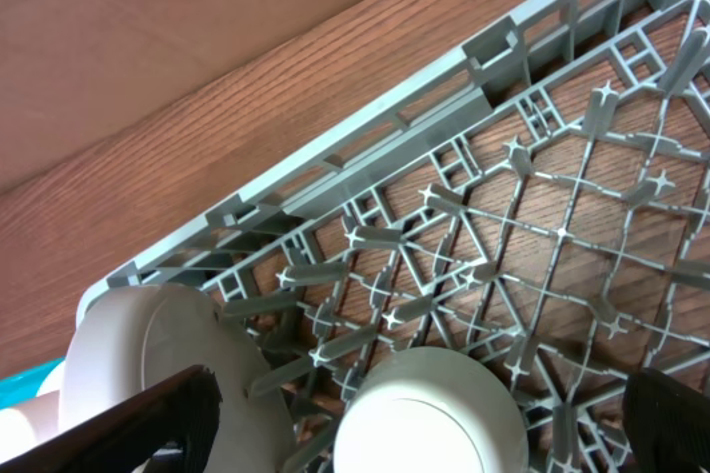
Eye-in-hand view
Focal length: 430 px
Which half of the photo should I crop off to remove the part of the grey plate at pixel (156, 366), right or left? left
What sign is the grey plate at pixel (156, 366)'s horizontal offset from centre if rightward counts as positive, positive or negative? negative
